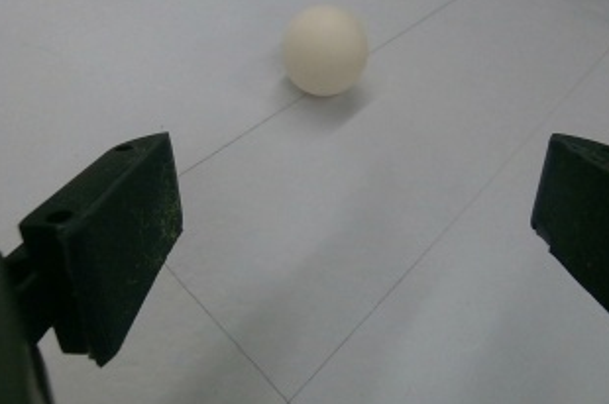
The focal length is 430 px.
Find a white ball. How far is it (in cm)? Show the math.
Position in the image: (325, 40)
Opposite edges: (326, 6), (326, 95)
Size in the image = 95 - 6 = 89 px
Real size ≈ 3.7 cm
Distance from the camera = focal length · real size / size in the image = 430 · 3.7 / 89 = 17.9 cm
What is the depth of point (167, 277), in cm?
15.0
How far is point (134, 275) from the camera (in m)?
0.08
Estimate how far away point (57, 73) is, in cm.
19.6
